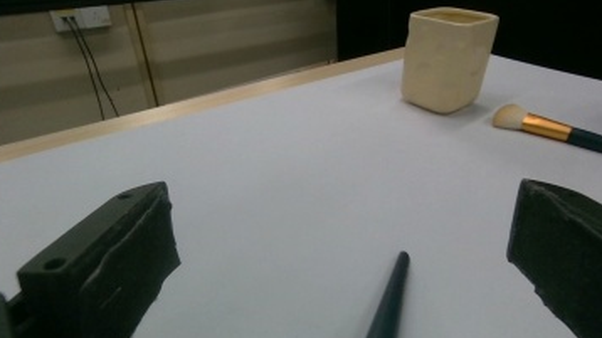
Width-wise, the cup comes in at 9.4 centimeters.
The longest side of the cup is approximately 13.4 centimeters.
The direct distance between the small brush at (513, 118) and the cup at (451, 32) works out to 12.0 centimeters.
